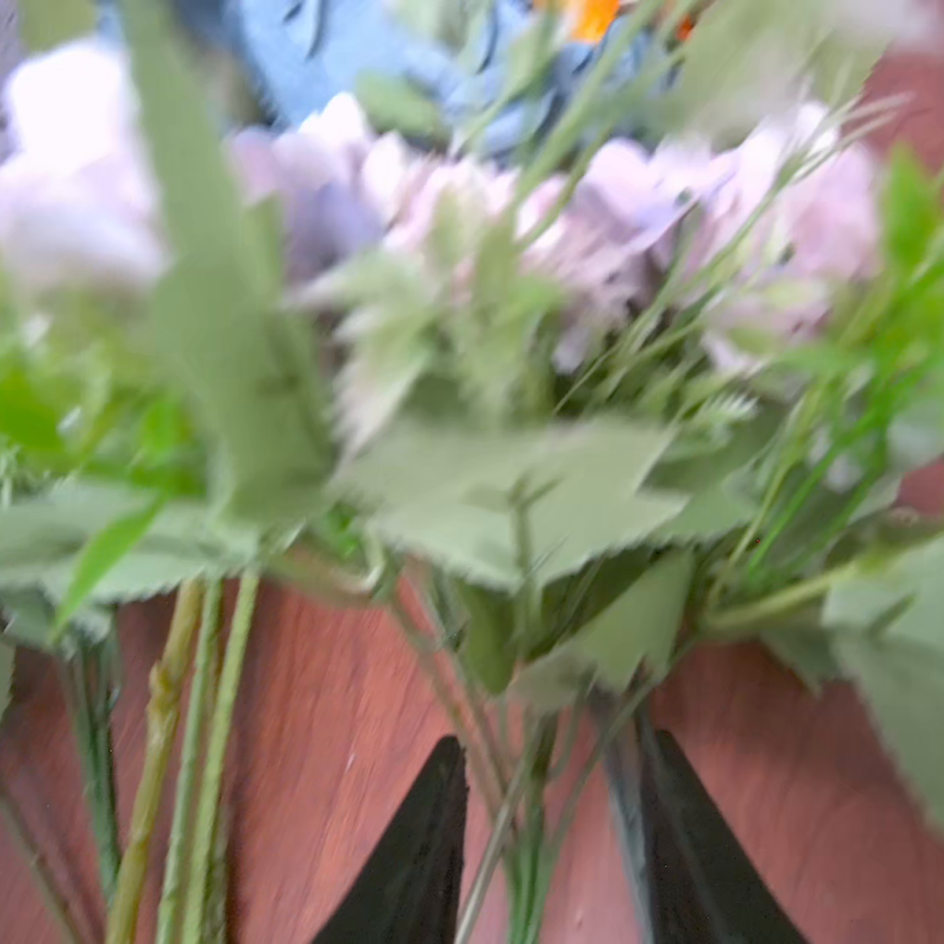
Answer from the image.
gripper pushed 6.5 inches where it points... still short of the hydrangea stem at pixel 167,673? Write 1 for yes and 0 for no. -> 0
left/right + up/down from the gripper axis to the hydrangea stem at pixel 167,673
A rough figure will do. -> Left by 5 inches / down by 2 inches
